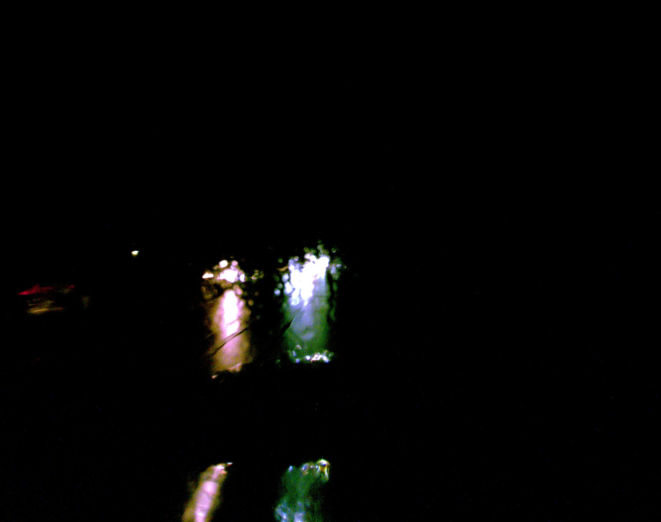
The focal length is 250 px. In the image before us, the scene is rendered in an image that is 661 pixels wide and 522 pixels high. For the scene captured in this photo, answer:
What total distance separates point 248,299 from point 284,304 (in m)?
2.07

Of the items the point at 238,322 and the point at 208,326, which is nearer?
the point at 208,326

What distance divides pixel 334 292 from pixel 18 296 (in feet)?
32.2

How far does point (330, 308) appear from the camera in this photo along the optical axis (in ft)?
27.2

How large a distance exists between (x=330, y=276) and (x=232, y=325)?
71.5 ft

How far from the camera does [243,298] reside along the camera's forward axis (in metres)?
10.7

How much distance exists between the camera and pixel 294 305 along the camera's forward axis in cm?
875

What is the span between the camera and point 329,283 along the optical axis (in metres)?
17.8

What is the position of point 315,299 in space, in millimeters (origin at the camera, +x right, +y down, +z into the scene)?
(-840, 1644, 10372)

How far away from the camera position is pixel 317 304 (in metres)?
9.01

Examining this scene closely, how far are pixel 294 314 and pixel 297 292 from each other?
5.73 m

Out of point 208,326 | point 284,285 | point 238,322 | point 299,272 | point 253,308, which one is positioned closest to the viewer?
point 208,326

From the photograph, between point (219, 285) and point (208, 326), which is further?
point (219, 285)

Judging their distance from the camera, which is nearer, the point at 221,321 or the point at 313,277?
the point at 221,321

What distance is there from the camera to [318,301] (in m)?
9.99

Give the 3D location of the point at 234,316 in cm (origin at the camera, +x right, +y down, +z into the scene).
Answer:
(-289, 163, 714)

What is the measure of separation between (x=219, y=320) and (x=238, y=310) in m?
1.34

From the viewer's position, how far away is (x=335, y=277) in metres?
26.2

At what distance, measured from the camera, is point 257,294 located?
38.8ft

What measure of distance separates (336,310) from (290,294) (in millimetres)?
4645

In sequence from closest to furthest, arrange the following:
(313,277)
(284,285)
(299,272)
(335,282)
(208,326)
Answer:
1. (208,326)
2. (284,285)
3. (335,282)
4. (313,277)
5. (299,272)

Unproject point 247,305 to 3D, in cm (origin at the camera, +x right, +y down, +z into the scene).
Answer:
(-320, 166, 901)

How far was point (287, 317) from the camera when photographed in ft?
23.2
